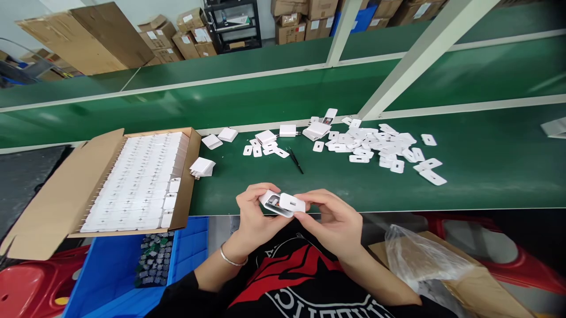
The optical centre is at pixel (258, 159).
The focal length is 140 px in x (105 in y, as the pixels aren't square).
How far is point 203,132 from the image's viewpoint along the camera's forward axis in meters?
0.536

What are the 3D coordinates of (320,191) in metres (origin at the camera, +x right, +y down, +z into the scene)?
(0.093, 0.064, 0.210)

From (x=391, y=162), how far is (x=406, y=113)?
0.825 feet

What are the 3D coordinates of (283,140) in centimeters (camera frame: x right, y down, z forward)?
(8.0, -8.6, 45.9)

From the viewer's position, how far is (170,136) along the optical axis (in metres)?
0.468

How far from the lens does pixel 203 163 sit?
0.395 meters

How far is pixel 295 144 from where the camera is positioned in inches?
17.72

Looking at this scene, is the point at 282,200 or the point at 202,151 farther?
the point at 202,151

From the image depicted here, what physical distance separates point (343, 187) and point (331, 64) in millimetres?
723

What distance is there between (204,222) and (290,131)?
1.048 m

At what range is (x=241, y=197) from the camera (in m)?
0.205

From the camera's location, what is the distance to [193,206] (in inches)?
15.39

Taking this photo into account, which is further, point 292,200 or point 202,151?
point 202,151

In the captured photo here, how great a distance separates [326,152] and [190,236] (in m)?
0.985

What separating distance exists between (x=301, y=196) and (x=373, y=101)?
0.429 metres

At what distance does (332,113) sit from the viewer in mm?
433

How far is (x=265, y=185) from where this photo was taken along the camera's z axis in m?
0.235

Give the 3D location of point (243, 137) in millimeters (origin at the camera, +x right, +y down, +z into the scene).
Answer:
(-51, -104, 492)

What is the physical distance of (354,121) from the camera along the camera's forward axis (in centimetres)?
45.4

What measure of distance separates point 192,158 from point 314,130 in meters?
0.381
